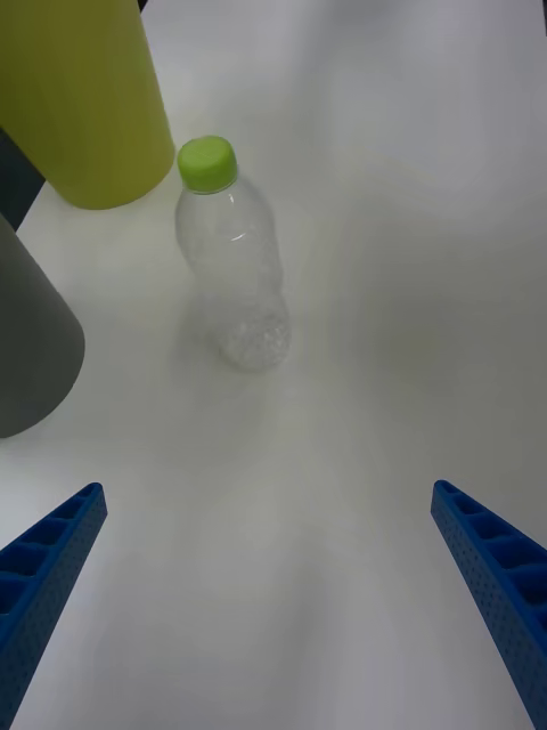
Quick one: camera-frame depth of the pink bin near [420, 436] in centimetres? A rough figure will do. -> Not in the image.
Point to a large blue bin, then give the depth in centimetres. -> Not in frame.
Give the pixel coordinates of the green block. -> No green block in view.
